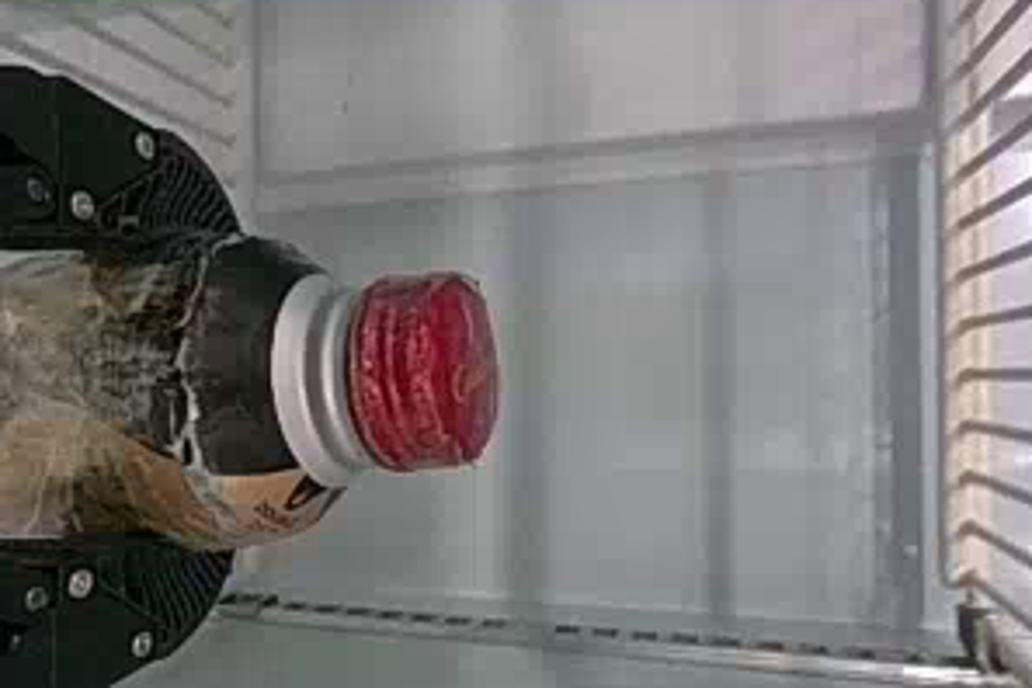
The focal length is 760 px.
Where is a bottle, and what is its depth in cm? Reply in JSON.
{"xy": [158, 383], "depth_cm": 12.3}
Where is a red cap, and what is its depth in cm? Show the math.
Pixel: (425, 356)
Edges: (423, 276), (423, 467)
Size in the image = 467 - 276 = 191 px
Real size ≈ 3.0 cm
Distance = focal length · real size / size in the image = 760 · 3.0 / 191 = 11.9 cm
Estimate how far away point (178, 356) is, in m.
0.122
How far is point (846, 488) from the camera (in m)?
0.288
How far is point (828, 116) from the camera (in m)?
0.274
